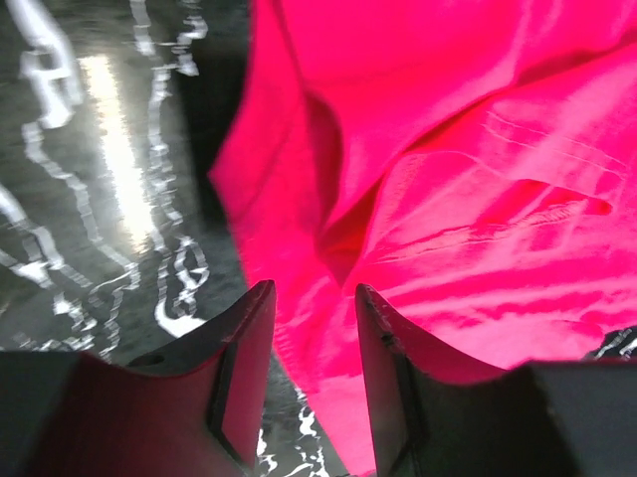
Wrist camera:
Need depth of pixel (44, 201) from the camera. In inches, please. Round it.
Approximately 6 inches.
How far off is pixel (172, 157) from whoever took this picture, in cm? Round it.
About 15 centimeters.
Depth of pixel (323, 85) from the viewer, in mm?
142 millimeters.
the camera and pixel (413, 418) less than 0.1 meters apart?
yes
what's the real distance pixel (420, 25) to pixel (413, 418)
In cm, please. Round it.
Somewhere around 14 centimeters.
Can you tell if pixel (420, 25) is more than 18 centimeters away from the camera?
no
